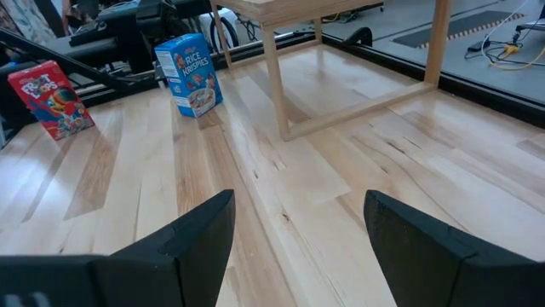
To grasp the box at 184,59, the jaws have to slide left.
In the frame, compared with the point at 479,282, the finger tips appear higher.
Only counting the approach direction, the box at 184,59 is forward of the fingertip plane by 14.6 in.
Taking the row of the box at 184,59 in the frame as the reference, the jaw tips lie below it.
